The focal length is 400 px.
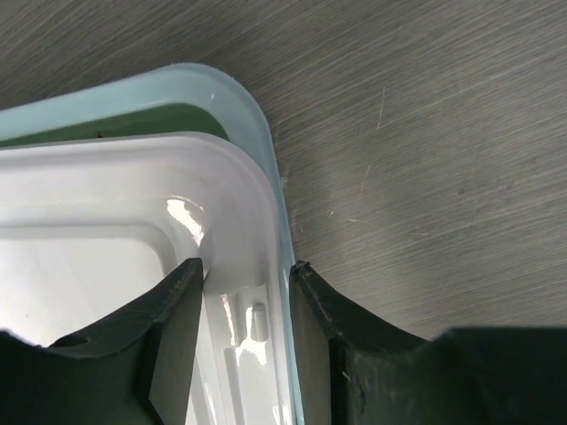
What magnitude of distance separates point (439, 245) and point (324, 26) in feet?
0.57

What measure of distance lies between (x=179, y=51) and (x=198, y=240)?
183 millimetres

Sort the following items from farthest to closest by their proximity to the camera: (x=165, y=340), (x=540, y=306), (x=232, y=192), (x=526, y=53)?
(x=540, y=306)
(x=526, y=53)
(x=232, y=192)
(x=165, y=340)

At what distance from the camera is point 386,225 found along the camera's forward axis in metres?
0.30

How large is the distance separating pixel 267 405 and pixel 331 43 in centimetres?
21.7

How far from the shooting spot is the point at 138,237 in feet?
0.49

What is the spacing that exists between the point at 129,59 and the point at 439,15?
0.21 metres

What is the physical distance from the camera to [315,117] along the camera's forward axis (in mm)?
278

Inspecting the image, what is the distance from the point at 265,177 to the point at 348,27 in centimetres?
15.9

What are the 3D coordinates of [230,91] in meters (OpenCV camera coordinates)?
(-0.019, -0.042, 0.138)

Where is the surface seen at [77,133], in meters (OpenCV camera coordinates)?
(-0.084, -0.032, 0.154)

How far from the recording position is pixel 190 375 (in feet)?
0.38

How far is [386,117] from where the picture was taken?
27.2 cm

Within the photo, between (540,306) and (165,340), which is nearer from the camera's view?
(165,340)

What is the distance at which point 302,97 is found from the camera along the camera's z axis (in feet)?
0.90

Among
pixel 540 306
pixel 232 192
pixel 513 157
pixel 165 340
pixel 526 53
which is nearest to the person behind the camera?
pixel 165 340

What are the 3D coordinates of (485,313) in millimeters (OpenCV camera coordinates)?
(154, 78, 314)

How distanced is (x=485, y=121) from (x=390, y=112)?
6.0 centimetres

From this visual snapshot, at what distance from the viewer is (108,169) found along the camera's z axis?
0.466ft

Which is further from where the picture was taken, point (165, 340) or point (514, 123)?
point (514, 123)

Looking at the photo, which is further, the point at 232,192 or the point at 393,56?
the point at 393,56

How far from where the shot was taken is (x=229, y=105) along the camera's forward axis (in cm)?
14.0

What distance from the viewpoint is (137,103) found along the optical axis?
0.14 meters
